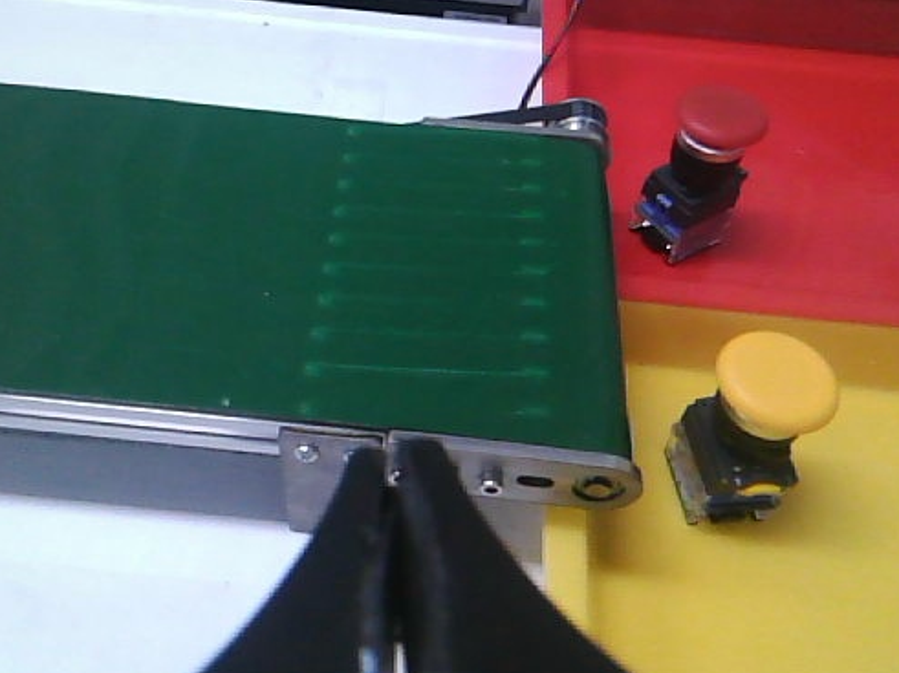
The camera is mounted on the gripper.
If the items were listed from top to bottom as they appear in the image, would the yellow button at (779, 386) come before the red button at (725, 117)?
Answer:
no
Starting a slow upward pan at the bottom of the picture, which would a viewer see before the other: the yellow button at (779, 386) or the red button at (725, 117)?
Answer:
the yellow button
